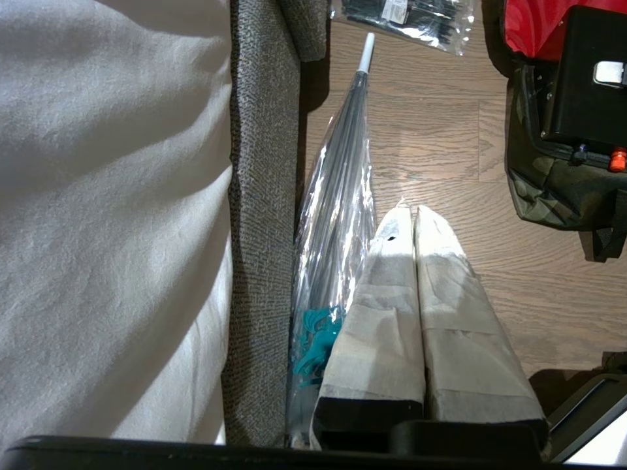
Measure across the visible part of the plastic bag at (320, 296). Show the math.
Physical size ~ 48.5 cm
Opposite edges: (288, 434), (367, 100)
Size in the image = sqrt((367 - 288)**2 + (434 - 100)**2) = 343 px
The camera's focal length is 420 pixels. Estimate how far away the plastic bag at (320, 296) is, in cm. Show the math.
Distance from the camera = focal length * physical size / size in the image = 420 * 48.5 / 343 = 59.4 cm
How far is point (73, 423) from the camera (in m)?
0.15
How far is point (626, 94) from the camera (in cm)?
49.2
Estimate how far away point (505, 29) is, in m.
0.60
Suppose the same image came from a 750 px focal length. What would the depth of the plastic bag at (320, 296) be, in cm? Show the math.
Distance from the camera = focal length * physical size / size in the image = 750 * 48.5 / 343 = 106.0 cm
